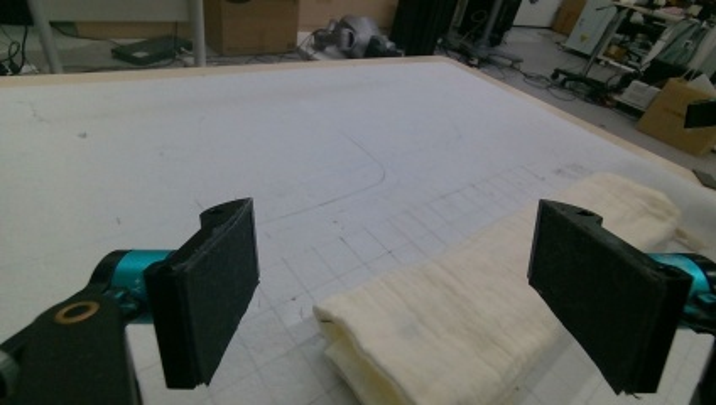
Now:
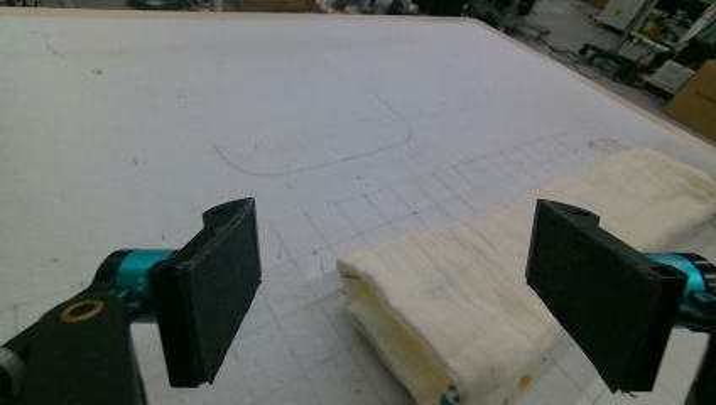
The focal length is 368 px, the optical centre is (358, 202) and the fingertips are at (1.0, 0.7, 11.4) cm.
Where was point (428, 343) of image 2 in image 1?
[397, 383]
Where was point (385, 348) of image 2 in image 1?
[361, 390]
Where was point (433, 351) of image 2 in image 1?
[402, 391]
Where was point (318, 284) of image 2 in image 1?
[297, 330]
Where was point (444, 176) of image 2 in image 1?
[418, 213]
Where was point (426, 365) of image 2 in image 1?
[398, 404]
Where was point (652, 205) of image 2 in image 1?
[616, 228]
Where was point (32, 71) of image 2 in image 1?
[19, 140]
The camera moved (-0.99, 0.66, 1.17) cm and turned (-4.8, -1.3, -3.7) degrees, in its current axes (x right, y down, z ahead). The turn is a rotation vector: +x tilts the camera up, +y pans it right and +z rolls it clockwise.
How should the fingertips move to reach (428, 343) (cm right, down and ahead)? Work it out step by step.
In image 1: (397, 383)
Lens distortion: small
Corrected for the turn = (397, 383) rotated by (4.8, 1.3, 3.7) degrees = (393, 349)
Shift in x = 393 - 428 = -35 px
Pixels from centre = 393 - 358 = 35 px
Depth = (focal length · move right - pixels from centre · move ahead) / shift = (368 · (-0.99) - 35 · 1.17) / (-35) = (-364.32 - 40.95) / (-35) = -405.27 / (-35) = 11.6 cm
Right of the camera = (x - centre x) · depth / focal length = (428 - 358) · 11.6 / 368 = 2.2 cm
Down from the camera = (y - centre y) · depth / focal length = (343 - 202) · 11.6 / 368 = 4.4 cm
Offset = (right, down, depth) - fingertips = (2.2, 4.4, 11.6) - (1.0, 0.7, 11.4) = (1.2, 3.7, 0.2) cm
Between the fingers? no
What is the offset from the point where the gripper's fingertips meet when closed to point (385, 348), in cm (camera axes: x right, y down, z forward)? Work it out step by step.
In image 1: (361, 390)
Lens distortion: small
Corrected for the turn = (361, 390) rotated by (4.8, 1.3, 3.7) degrees = (358, 353)
Shift in x = 358 - 385 = -27 px
Pixels from centre = 358 - 358 = 0 px
Depth = (focal length · move right - pixels from centre · move ahead) / shift = (368 · (-0.99) - 0 · 1.17) / (-27) = (-364.32 - 0) / (-27) = -364.32 / (-27) = 13.5 cm
Right of the camera = (x - centre x) · depth / focal length = (385 - 358) · 13.5 / 368 = 1.0 cm
Down from the camera = (y - centre y) · depth / focal length = (348 - 202) · 13.5 / 368 = 5.4 cm
Offset = (right, down, depth) - fingertips = (1.0, 5.4, 13.5) - (1.0, 0.7, 11.4) = (0.0, 4.7, 2.1) cm
Between the fingers? no
